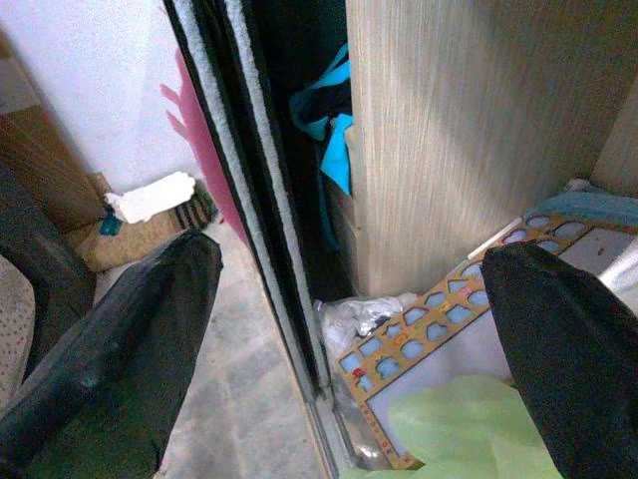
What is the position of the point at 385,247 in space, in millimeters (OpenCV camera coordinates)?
(88, 17, 541)

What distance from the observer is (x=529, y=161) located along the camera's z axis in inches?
21.12

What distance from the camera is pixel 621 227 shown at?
51.1cm

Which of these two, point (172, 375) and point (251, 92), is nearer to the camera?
point (172, 375)

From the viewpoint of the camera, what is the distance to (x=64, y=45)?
1.001 m

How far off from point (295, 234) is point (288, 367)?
521 millimetres

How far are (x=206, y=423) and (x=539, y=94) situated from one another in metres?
0.823

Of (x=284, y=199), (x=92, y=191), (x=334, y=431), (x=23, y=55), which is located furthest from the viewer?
(x=92, y=191)

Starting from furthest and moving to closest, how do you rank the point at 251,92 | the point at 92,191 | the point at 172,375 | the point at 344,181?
the point at 92,191 > the point at 344,181 > the point at 251,92 > the point at 172,375

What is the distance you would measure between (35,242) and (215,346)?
46.9cm

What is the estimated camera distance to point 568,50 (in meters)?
0.443

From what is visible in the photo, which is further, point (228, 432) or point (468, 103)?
point (228, 432)

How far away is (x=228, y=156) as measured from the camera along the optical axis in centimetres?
38.0

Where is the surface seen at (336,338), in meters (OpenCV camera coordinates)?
(0.025, 0.148, 0.577)

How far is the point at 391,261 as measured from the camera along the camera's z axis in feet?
1.850

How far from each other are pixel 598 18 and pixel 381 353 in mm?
451

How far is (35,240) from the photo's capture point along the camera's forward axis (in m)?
0.916

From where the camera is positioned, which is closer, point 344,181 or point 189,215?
point 344,181

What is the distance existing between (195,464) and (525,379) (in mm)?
862

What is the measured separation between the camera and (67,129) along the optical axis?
3.655 ft

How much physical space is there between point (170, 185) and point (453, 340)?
100.4 centimetres

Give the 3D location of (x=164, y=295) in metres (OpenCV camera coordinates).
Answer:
(-0.026, 0.010, 0.069)

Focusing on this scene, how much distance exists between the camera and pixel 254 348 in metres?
0.936
